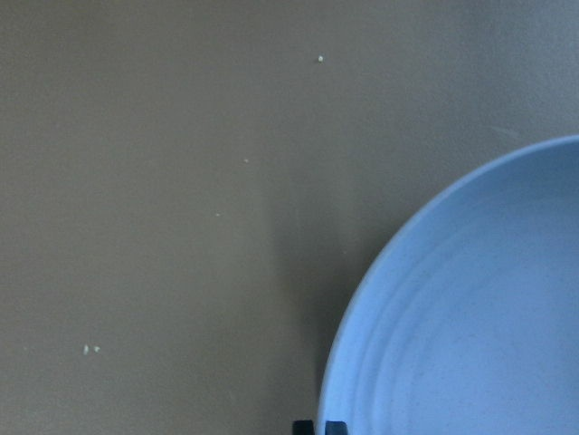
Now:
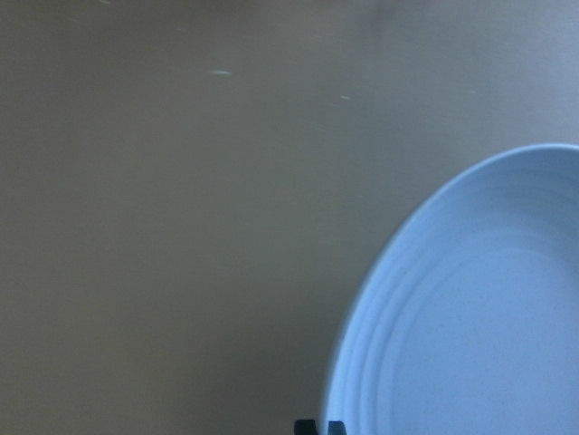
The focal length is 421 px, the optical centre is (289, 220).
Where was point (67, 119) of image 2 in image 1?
out of view
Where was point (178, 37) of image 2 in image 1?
out of view
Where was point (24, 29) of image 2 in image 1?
out of view
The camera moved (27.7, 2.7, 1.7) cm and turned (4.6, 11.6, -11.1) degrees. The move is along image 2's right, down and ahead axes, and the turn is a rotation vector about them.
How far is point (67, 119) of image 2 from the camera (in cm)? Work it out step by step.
Same point in image 1: out of view, so can't triangulate
Depth by eye ≈ 20.7 cm
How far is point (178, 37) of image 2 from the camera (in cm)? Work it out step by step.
Same point in image 1: out of view, so can't triangulate
Depth by eye ≈ 22.4 cm
